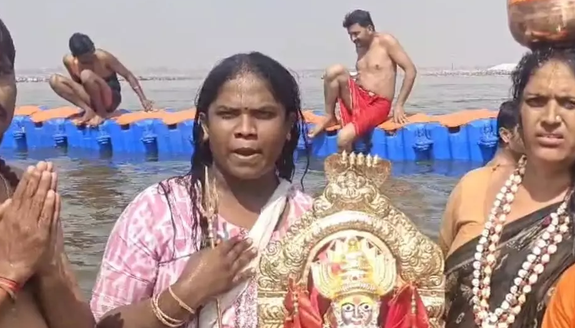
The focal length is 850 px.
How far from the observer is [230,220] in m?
3.28

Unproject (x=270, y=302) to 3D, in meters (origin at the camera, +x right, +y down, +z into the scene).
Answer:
(-0.06, 0.51, 3.14)

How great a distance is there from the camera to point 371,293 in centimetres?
311

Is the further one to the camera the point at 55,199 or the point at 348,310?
the point at 348,310

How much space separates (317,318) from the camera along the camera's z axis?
3113 millimetres

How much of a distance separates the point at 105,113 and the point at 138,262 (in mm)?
11429

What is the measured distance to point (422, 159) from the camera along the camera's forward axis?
1141 cm

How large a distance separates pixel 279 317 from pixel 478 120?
28.1ft

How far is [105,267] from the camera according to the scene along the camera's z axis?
10.4 feet

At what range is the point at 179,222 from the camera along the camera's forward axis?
322 centimetres

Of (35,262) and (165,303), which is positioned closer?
(35,262)

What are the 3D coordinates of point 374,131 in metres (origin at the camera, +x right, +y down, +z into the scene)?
(1.19, -0.44, 11.57)

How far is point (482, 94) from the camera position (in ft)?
100

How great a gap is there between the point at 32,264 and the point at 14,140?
43.0ft

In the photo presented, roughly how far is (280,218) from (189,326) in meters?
0.53

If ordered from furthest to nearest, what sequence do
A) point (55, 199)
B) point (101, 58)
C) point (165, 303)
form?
point (101, 58)
point (165, 303)
point (55, 199)

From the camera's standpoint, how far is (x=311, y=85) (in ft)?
139

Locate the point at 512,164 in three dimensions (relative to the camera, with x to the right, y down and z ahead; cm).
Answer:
(96, 0, 359)

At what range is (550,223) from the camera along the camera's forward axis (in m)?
3.21

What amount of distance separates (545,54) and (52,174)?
73.2 inches

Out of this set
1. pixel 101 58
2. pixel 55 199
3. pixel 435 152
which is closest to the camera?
pixel 55 199

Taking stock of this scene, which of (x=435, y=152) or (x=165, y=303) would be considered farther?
(x=435, y=152)

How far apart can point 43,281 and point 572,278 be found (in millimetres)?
1652
